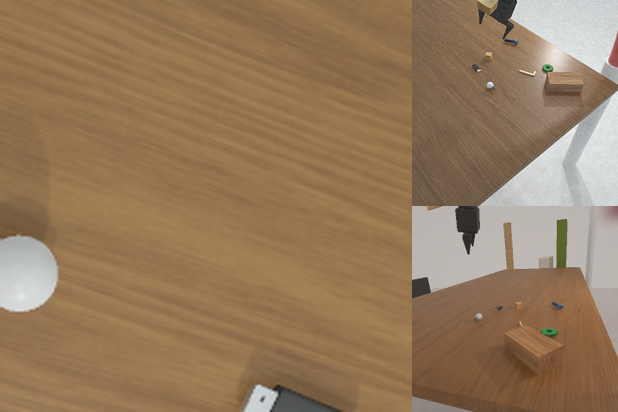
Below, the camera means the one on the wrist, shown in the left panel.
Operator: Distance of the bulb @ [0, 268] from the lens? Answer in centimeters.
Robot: 30.0cm
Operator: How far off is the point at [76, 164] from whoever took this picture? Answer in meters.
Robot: 0.324m
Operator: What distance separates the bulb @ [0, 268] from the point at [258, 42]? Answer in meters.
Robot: 0.112m
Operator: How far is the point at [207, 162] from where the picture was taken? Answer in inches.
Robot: 13.3in
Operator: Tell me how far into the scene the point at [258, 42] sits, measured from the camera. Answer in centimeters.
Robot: 33.8cm
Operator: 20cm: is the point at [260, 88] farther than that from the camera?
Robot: yes
